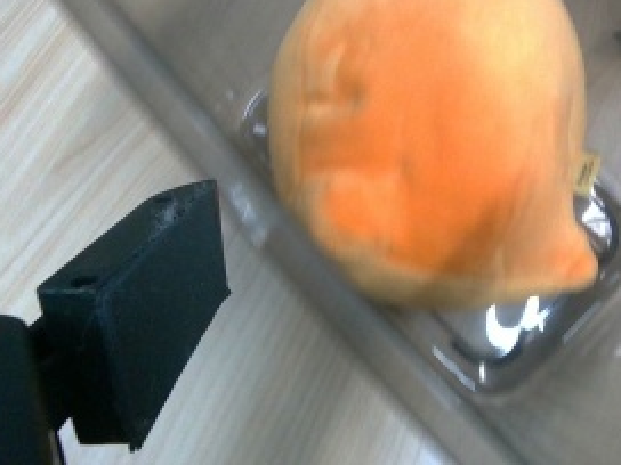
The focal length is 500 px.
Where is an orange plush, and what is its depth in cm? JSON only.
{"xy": [428, 99], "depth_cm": 14.1}
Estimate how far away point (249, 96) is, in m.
0.26
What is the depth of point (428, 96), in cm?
14.1
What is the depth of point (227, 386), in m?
0.22
